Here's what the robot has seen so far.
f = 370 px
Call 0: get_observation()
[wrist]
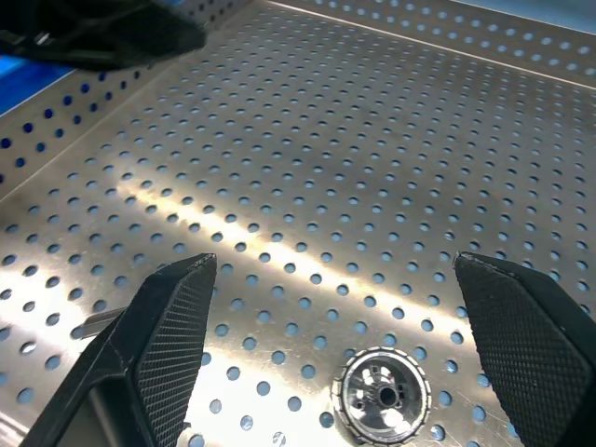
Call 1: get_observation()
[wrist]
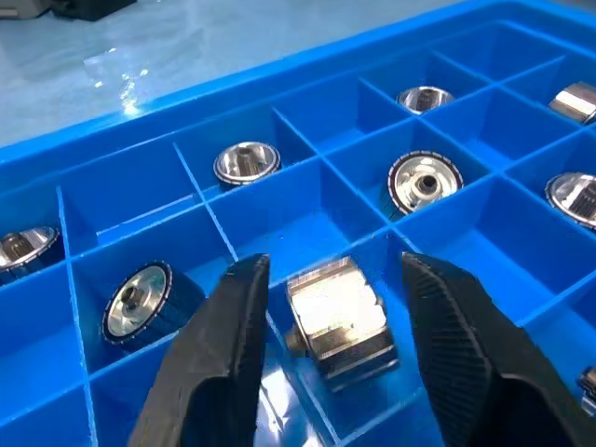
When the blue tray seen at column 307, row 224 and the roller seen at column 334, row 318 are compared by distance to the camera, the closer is the roller.
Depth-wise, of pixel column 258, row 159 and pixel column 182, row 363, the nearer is pixel column 182, row 363.
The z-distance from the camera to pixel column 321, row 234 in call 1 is 18.0 cm.
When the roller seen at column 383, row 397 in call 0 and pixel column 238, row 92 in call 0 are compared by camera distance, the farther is pixel column 238, row 92 in call 0.
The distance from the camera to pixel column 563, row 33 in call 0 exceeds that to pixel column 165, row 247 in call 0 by 12.0 cm.
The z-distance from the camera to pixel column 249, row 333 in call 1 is 6.8 cm.
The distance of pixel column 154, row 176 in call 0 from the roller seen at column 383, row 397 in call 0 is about 19.6 cm.
